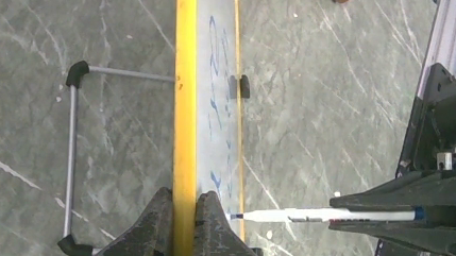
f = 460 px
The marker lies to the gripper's right.
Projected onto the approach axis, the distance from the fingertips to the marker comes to 8.6 centimeters.
